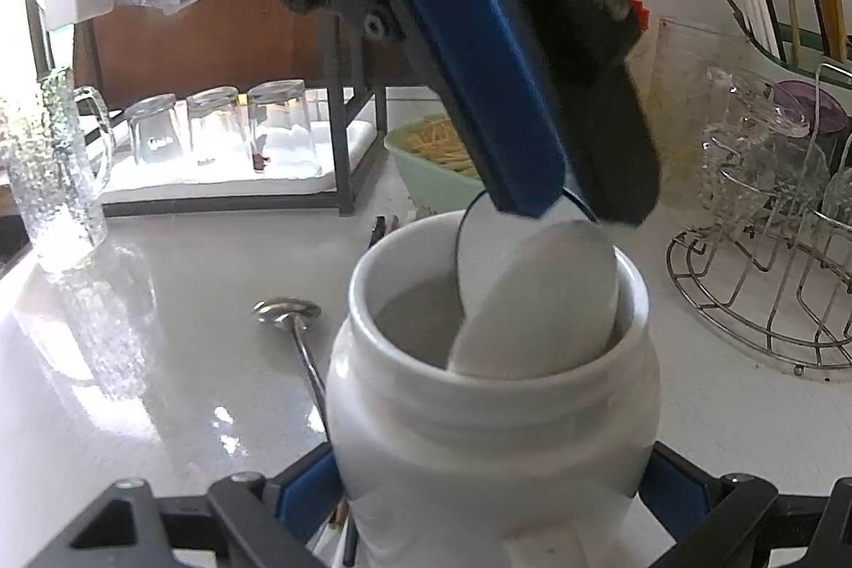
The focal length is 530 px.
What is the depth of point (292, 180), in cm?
39.2
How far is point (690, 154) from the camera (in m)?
0.412
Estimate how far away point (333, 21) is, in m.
0.303
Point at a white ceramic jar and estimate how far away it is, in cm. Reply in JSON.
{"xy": [478, 486], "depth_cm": 8.7}
